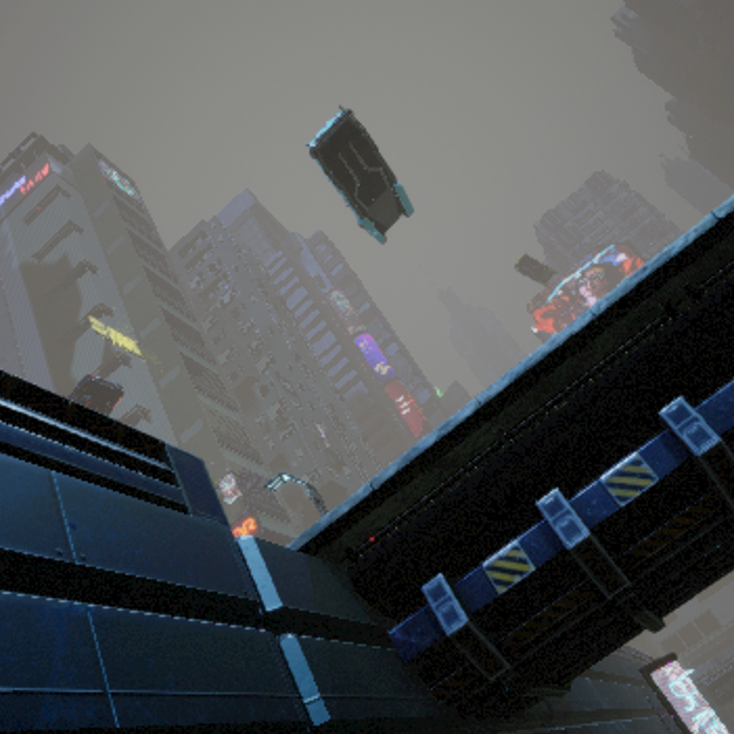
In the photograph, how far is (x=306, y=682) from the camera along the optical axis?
15.1 ft

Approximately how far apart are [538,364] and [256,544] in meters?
2.92

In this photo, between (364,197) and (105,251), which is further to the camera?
(105,251)

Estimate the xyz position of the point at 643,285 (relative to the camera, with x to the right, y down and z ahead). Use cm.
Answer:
(246, -70, 585)

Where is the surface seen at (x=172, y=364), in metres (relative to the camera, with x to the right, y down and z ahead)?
(-15.05, 0.26, 55.24)

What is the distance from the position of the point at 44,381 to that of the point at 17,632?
5962 cm

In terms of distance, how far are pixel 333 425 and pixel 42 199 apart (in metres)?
34.7

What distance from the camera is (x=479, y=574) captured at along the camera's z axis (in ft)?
19.4

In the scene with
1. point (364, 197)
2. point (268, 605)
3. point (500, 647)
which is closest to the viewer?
point (268, 605)

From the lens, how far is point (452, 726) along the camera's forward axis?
607cm

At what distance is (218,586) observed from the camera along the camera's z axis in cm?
454

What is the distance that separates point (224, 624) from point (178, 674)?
0.79 meters

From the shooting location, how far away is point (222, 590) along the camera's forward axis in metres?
4.54

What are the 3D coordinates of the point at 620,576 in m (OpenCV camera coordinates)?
(2.24, 1.85, 5.52)

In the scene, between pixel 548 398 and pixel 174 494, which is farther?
pixel 548 398

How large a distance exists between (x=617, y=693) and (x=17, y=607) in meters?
14.7

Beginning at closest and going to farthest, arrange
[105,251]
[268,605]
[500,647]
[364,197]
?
[268,605] < [500,647] < [364,197] < [105,251]

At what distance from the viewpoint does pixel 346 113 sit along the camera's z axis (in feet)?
63.3

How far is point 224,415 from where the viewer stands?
181 feet

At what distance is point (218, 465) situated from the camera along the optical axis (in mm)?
48160

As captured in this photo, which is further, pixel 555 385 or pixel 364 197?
pixel 364 197

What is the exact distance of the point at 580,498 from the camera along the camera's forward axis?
576 centimetres

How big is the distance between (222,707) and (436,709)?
2.91 metres
